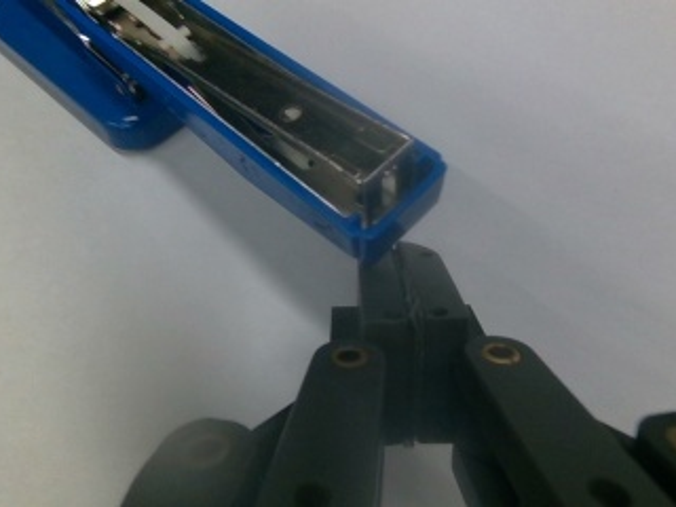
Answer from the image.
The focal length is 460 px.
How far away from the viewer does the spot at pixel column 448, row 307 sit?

78 mm

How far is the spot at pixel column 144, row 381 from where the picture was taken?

112 mm

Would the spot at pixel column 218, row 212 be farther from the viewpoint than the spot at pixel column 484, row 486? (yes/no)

Yes

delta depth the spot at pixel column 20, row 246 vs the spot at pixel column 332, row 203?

32 mm

